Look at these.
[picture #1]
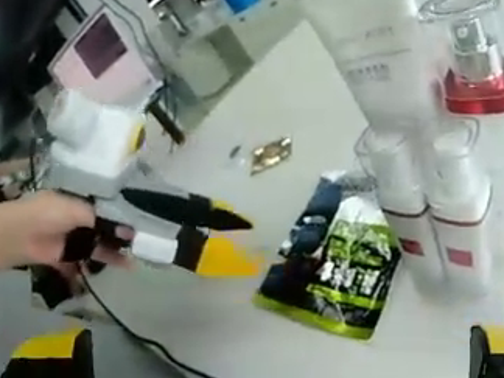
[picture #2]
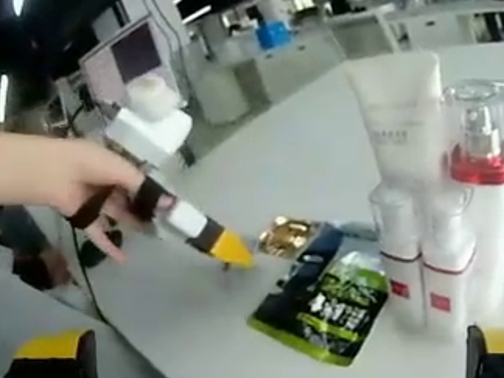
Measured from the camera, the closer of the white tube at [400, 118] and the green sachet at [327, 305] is the white tube.
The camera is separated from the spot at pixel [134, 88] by 11.1 inches.
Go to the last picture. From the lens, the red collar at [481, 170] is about 5.6 inches away.
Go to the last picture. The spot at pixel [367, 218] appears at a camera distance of 13.9 inches.
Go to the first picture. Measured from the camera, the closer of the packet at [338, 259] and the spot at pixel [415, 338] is the spot at pixel [415, 338].
